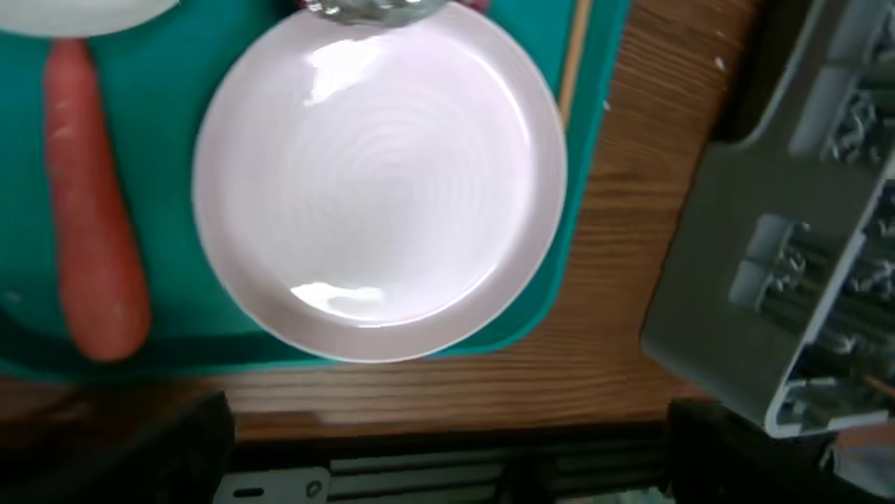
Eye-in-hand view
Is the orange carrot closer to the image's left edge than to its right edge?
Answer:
yes
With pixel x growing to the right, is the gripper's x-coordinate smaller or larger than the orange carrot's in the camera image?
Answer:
larger
